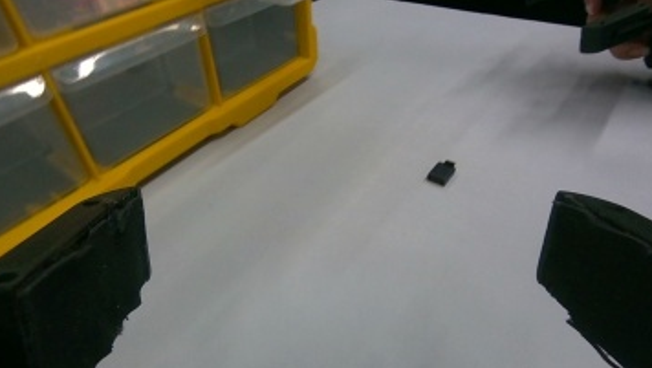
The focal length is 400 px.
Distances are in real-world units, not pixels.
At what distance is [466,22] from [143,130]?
1.477 feet

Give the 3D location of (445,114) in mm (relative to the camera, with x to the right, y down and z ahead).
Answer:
(110, -64, 375)

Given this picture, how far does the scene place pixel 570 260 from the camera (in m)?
0.083

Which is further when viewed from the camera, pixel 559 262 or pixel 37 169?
pixel 37 169

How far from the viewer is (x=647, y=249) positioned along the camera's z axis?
69mm

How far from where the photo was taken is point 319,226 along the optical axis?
0.891ft

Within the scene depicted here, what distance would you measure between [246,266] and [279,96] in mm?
215

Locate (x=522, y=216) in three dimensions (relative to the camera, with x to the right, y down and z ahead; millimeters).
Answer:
(133, 23, 276)

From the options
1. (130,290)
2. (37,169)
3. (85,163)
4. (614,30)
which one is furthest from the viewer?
(614,30)

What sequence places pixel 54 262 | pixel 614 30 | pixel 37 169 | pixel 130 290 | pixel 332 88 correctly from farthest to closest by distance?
pixel 332 88 > pixel 614 30 > pixel 37 169 > pixel 130 290 > pixel 54 262

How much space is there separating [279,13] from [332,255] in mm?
240

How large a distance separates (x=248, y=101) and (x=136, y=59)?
118 millimetres

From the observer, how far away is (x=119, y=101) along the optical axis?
0.269 meters

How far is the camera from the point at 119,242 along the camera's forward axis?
7.7 centimetres

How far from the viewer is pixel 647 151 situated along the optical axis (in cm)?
32.9

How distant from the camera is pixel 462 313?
0.222 m

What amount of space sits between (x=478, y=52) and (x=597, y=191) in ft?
0.792

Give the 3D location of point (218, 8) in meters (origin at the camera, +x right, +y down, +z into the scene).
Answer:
(-0.083, -0.136, 0.306)

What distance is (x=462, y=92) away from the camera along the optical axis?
1.330 ft

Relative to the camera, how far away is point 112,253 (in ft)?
0.244

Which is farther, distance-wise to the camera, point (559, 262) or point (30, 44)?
point (30, 44)

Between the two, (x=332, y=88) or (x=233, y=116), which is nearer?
(x=233, y=116)

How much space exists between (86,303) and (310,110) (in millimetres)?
333
